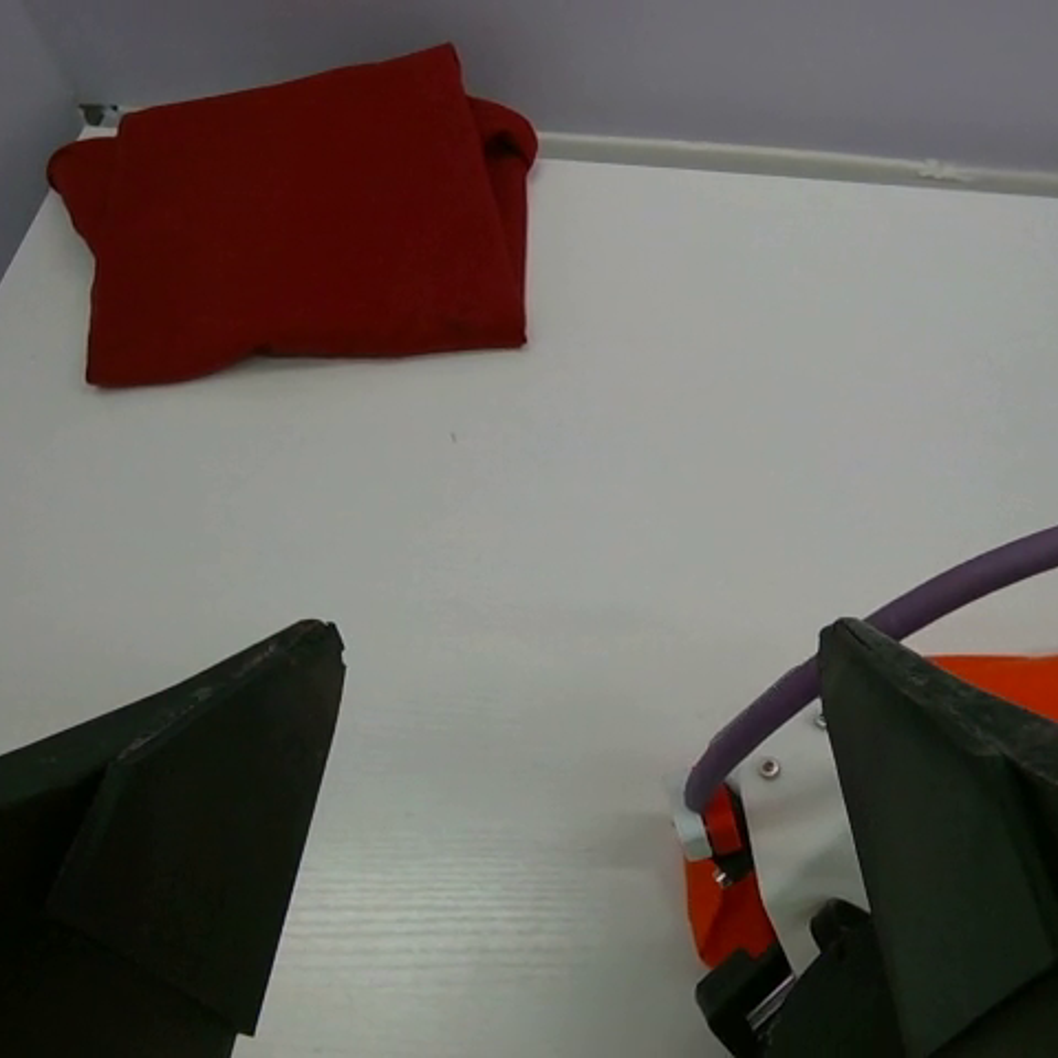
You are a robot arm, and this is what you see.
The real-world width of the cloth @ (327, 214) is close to 0.260 m.
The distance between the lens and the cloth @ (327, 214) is 0.500 m.
